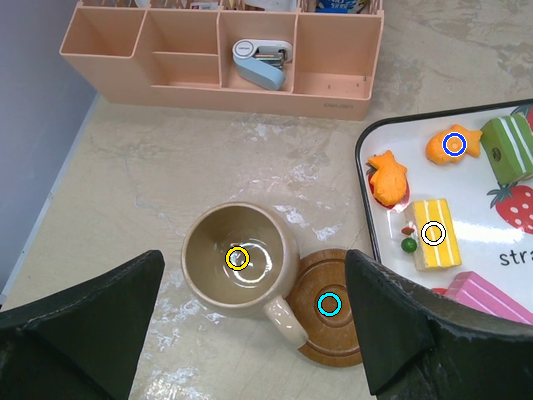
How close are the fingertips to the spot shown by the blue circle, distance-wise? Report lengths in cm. 29
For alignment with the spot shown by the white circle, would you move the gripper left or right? right
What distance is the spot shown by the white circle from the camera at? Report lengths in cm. 30
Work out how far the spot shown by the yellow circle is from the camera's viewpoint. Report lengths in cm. 33
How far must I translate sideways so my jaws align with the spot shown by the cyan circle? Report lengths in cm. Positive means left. -7
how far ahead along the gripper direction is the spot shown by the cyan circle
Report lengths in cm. 6
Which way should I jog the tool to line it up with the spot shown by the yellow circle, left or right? left
